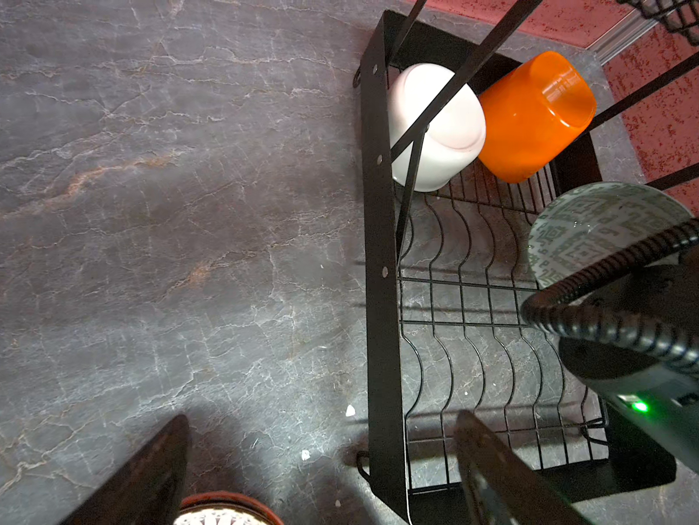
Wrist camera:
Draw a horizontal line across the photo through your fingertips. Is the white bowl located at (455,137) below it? No.
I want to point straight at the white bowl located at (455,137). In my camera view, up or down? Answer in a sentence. Go up.
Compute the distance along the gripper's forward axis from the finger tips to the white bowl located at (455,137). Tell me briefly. Approximately 22.2 centimetres.
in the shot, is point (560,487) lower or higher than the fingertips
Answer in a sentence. Point (560,487) is lower in the shot.
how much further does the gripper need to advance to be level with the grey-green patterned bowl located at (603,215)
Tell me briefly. About 21.7 centimetres along the axis.
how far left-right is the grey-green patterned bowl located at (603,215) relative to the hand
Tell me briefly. Roughly 28.4 centimetres right.
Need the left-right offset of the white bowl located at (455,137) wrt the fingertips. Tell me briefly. About 12.4 centimetres right.
